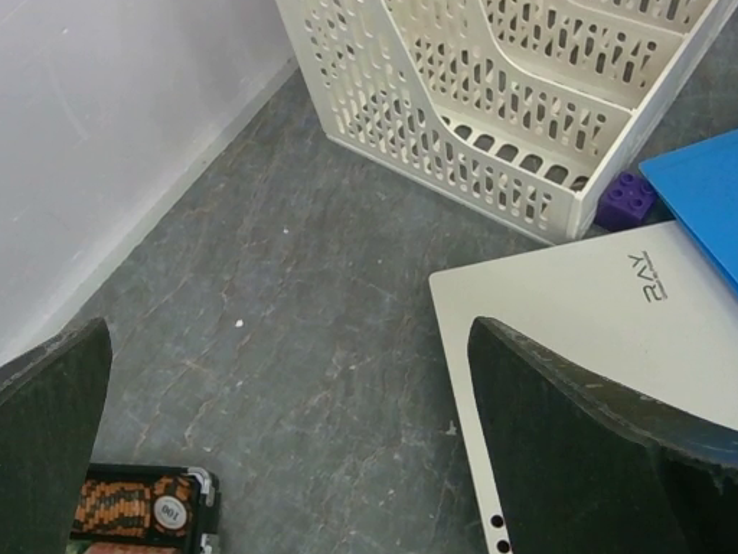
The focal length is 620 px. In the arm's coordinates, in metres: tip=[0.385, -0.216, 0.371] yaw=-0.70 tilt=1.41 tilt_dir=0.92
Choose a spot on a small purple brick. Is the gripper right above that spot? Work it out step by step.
Small purple brick: pixel (629, 198)
Going straight down, the gripper lands at: (440, 518)
Error right in the image ≈ 0.172 m
Error up in the image ≈ 0.214 m
Image right, in the arm's axes = (cos(yaw), sin(yaw)) = (cos(-0.70), sin(-0.70)) = (0.765, -0.644)
Image up, in the arm's axes = (-sin(yaw), cos(yaw)) = (0.644, 0.765)
Move = error right * image right + error up * image up = 0.172 * (0.765, -0.644) + 0.214 * (0.644, 0.765) = (0.269, 0.053) m
Goal = tip + move = (0.385, -0.216) + (0.269, 0.053) = (0.654, -0.163) m
Distance to move = sqrt(0.269^2 + 0.053^2) = 0.274 m
Lined up (within 0.02 m)? 0.274 >= 0.02, so no
